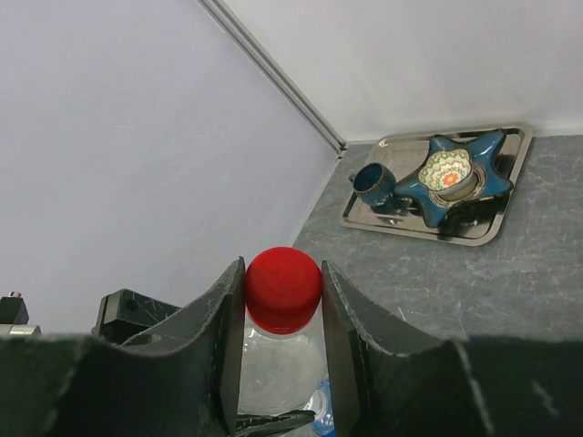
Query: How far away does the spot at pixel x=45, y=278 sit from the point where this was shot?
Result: 655 millimeters
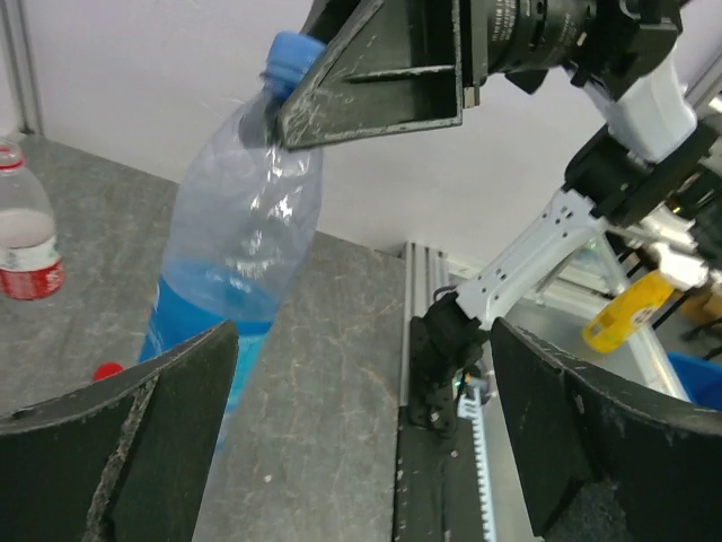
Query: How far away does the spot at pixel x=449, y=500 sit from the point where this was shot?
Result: 543 millimeters
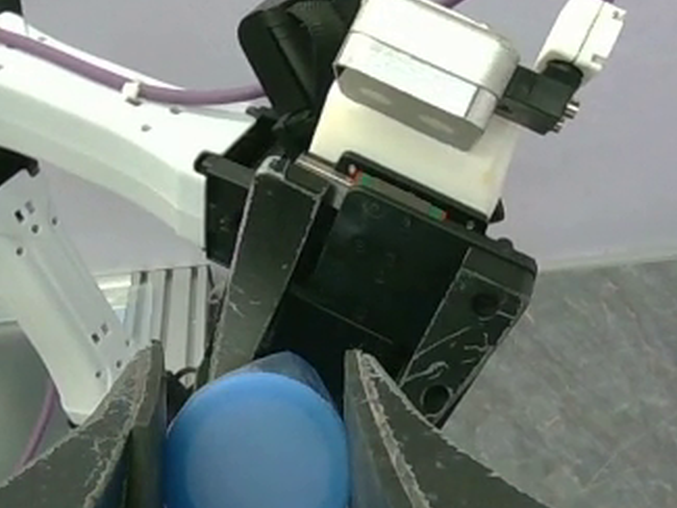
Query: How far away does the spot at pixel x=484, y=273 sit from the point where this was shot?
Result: 233 millimeters
